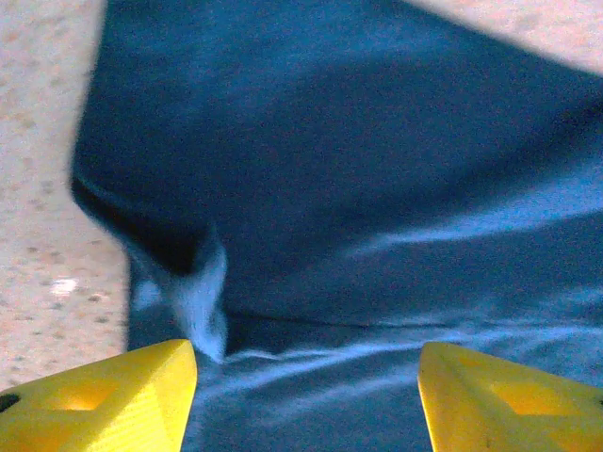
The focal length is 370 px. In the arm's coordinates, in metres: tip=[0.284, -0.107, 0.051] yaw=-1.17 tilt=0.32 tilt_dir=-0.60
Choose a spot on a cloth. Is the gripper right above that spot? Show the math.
Cloth: pixel (335, 185)
Where the gripper would land: (276, 289)
Offset right in the picture: about 0.022 m
Offset up in the picture: about 0.035 m
Picture right, in the arm's axes = (cos(yaw), sin(yaw)) = (cos(-1.17), sin(-1.17)) = (0.390, -0.921)
Picture up, in the arm's axes = (-sin(yaw), cos(yaw)) = (0.921, 0.390)
Move = offset right * picture right + offset up * picture up = 0.022 * (0.390, -0.921) + 0.035 * (0.921, 0.390) = (0.041, -0.007) m
New position = tip + move = (0.284, -0.107) + (0.041, -0.007) = (0.325, -0.114) m
Distance to move = sqrt(0.041^2 + (-0.007)^2) = 0.042 m
Lined up (within 0.02 m)? 0.042 >= 0.02, so no
